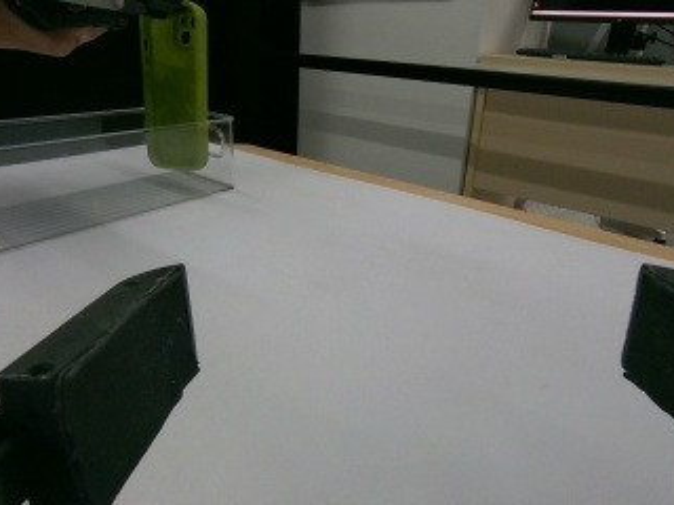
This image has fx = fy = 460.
From this vantage point, how far off is the spot at pixel <121, 278> (cm)? Number only.
Answer: 31.2
Which of the spot at pixel <445, 154> and the spot at pixel <635, 133> is at the front, depth-wise?
Answer: spot at pixel <635, 133>
For this image, determine the depth of the spot at pixel <199, 190>. [cm] Number only.
Answer: 45.8
How much distance lies between the spot at pixel <308, 384> and the spot at pixel <635, 133>, point to point (cm)? Number only.
Answer: 132.6
